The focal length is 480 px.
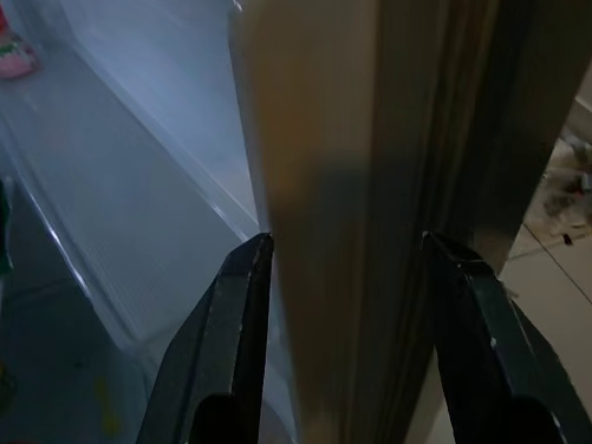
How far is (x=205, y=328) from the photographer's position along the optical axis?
0.253 feet

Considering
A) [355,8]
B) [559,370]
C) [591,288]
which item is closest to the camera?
[559,370]

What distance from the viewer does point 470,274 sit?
0.277ft

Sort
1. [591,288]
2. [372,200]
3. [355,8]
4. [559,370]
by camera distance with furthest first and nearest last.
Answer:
[591,288], [372,200], [355,8], [559,370]

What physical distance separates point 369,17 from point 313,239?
6.0 centimetres

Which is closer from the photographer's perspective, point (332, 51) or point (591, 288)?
point (332, 51)

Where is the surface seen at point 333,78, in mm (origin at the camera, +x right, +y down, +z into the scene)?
(8, -30, 100)

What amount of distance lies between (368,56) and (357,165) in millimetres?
30

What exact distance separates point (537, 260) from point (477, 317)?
0.939m

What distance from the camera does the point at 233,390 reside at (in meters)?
0.069

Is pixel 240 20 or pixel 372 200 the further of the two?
pixel 372 200

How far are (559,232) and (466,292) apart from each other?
3.188ft

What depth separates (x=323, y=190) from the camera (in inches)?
4.88

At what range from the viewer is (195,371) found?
2.80 inches

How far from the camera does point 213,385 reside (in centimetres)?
6.9

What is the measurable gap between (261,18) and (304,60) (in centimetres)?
1.2

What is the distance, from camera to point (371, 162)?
0.411 ft

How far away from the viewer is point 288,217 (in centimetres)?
11.9

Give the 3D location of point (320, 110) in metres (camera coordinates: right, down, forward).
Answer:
(0.005, -0.024, 0.103)

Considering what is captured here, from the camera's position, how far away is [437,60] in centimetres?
10.3

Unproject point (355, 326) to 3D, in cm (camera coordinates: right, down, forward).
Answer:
(2.3, 4.0, 18.6)

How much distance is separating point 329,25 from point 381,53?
0.054 ft
